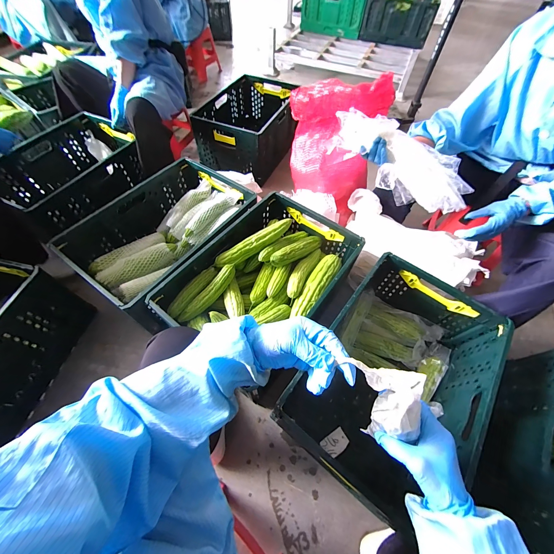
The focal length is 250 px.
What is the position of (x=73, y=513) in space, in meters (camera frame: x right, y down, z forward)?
(-0.175, 0.203, 0.211)

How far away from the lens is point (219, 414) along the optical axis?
13.27 inches

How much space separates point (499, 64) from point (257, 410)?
1266 millimetres

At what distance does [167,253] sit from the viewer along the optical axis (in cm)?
93.7

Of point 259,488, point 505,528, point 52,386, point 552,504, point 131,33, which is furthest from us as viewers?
point 131,33

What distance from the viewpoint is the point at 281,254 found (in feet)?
2.635

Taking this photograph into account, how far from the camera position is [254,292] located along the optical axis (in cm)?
81.3

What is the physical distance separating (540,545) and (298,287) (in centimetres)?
78.4

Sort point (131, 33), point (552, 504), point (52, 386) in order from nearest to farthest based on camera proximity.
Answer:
point (552, 504) < point (52, 386) < point (131, 33)

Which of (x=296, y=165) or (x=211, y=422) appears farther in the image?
(x=296, y=165)

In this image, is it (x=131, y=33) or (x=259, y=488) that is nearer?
(x=259, y=488)

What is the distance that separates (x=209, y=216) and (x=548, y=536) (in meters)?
1.228

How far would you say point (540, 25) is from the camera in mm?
622

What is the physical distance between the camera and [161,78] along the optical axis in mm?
1085

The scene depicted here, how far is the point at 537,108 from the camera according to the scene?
66.5 cm

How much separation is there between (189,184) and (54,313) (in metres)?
0.720

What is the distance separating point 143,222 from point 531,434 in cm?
144.2

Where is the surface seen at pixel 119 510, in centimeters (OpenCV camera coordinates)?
(-18.1, 26.8, 28.3)

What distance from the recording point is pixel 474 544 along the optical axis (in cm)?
26.2

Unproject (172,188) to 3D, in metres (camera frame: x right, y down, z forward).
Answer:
(-0.455, -0.387, 1.074)

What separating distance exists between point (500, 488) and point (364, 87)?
1.167 meters

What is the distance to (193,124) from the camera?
127.7 centimetres
